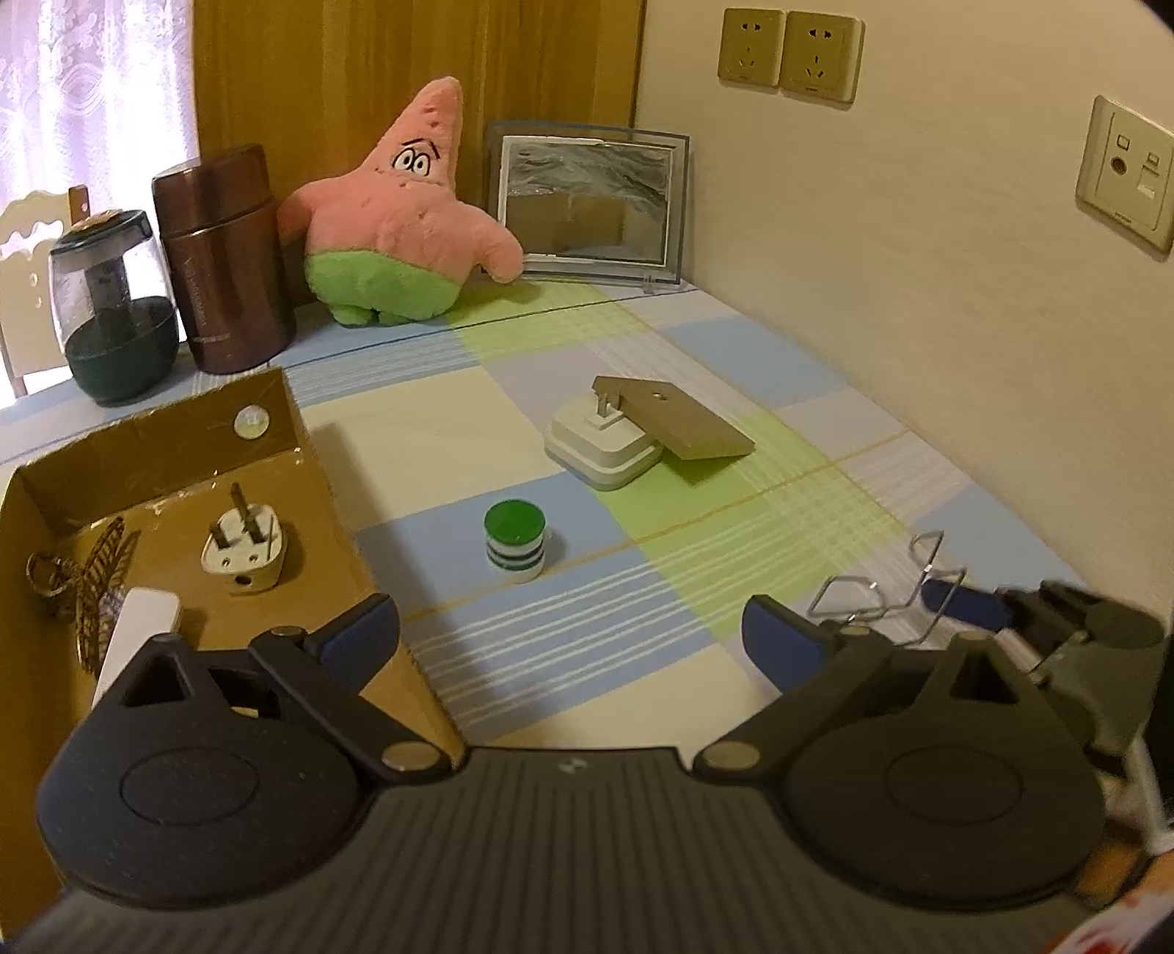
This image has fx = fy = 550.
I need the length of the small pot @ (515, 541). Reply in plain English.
Lengthwise, the small pot @ (515, 541) comes in at around 4.4cm.
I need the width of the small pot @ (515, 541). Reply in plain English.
Measured across, the small pot @ (515, 541) comes to 3.0cm.
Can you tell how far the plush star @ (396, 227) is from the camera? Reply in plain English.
Relative to the camera, the plush star @ (396, 227) sits at a depth of 41.3cm.
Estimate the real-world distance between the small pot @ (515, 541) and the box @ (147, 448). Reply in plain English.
The distance separating the small pot @ (515, 541) and the box @ (147, 448) is roughly 25.3cm.
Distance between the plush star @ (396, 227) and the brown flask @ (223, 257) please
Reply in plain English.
Measured in 3D, the distance from the plush star @ (396, 227) to the brown flask @ (223, 257) is 15.4cm.
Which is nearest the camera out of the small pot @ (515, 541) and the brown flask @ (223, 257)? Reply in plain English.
Looking at the small pot @ (515, 541) and the brown flask @ (223, 257), what sits nearer the lens is the small pot.
